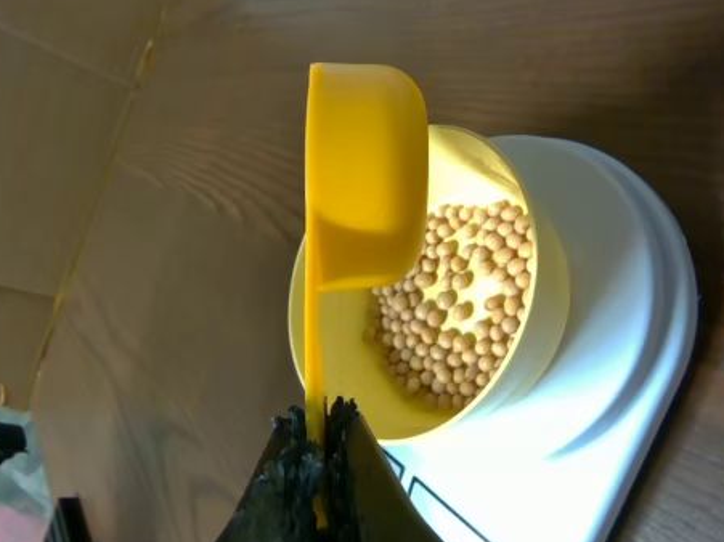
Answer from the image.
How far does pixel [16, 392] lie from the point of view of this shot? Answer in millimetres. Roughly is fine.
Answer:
About 847 mm.
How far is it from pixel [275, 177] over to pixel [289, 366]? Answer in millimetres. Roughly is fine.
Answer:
About 166 mm.
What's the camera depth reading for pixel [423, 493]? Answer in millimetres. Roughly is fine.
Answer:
About 237 mm.
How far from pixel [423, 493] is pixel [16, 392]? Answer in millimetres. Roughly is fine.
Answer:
About 885 mm.
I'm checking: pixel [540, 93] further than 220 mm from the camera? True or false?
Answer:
True.
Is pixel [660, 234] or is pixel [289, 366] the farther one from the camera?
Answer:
Pixel [289, 366].
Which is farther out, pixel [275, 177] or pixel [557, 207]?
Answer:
Pixel [275, 177].
